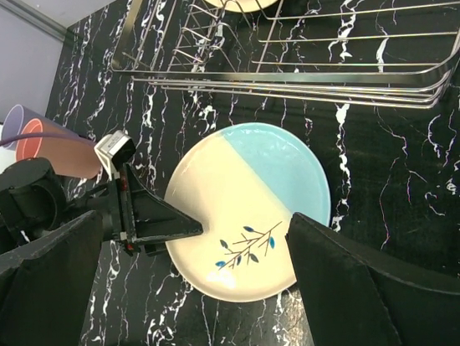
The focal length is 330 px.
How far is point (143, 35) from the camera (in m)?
0.631
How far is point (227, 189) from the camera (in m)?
0.402
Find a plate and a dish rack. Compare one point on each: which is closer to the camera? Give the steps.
Plate: at (251, 174), depth ≈ 38.9 cm
Dish rack: at (373, 40), depth ≈ 35.2 cm
Compare the depths: 35.2 < 38.9
Closer: dish rack
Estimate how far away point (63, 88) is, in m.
0.799
